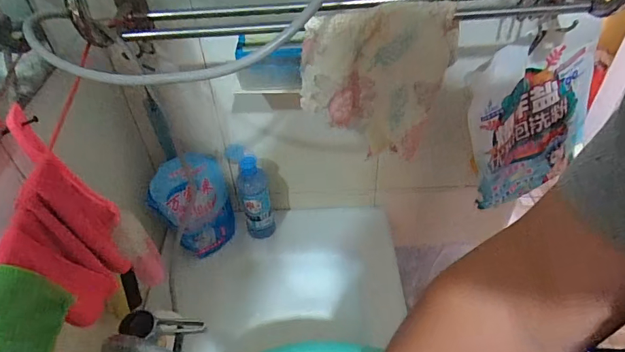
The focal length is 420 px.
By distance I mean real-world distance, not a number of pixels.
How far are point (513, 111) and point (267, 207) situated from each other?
1.266 ft

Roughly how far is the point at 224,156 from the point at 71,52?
26.0cm

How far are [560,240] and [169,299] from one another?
1.833 ft

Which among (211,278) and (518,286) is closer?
(518,286)

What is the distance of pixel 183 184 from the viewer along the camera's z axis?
64.9 cm

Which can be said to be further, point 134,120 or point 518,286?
point 134,120

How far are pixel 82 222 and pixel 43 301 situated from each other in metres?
0.09

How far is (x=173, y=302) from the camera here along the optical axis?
2.175 feet

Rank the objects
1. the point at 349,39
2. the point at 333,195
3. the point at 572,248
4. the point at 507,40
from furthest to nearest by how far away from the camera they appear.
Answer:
the point at 333,195 > the point at 507,40 > the point at 349,39 > the point at 572,248

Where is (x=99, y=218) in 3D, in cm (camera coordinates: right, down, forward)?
(-22.0, 4.4, 42.7)

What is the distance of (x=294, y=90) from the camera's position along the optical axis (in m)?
0.53

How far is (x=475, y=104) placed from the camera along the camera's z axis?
0.56 m

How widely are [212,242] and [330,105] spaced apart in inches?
13.49

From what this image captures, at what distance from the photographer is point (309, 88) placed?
51.3 cm

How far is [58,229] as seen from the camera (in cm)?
35.8

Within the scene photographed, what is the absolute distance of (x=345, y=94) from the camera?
49.4 cm

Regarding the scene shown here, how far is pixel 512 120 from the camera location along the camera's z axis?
0.60 metres

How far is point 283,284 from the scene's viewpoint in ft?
2.33

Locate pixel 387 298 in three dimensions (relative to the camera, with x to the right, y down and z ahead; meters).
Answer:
(0.128, 0.211, 0.730)

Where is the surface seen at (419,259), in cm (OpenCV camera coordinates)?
(22.6, 17.6, 90.2)

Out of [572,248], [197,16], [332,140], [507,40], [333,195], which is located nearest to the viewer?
[572,248]

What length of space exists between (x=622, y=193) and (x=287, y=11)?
1.248 feet

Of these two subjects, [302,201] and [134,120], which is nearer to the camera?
[134,120]
